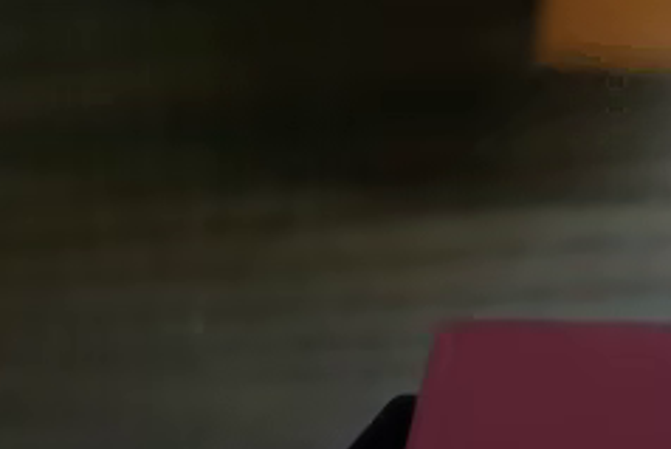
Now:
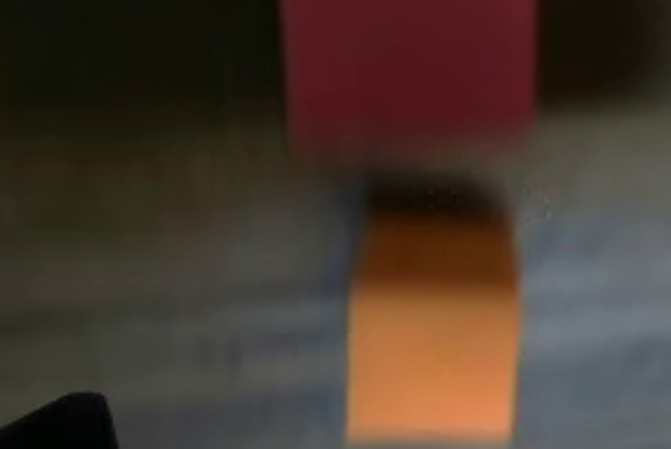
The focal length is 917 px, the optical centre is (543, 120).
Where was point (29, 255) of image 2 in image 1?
out of view
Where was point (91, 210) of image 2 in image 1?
out of view
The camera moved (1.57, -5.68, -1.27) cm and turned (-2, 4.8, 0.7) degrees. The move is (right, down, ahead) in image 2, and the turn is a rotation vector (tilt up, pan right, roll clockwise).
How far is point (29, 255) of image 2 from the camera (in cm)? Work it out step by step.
In image 1: out of view, so can't triangulate
Depth by eye ≈ 15.1 cm
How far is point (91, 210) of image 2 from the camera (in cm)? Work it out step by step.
In image 1: out of view, so can't triangulate
Depth by eye ≈ 15.0 cm
